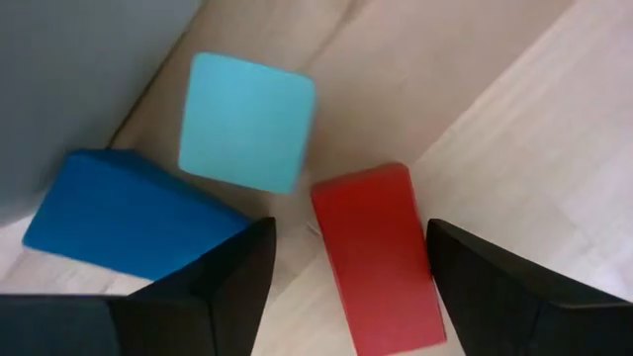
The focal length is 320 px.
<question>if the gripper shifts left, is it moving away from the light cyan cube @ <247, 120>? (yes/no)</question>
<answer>No.</answer>
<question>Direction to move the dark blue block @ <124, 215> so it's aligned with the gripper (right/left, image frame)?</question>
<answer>Right.</answer>
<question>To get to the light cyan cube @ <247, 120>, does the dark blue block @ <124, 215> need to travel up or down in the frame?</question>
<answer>Up.</answer>
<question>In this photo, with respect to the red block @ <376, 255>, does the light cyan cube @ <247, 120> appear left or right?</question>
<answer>Left.</answer>
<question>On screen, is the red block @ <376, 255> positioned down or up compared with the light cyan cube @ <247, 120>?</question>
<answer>Down.</answer>
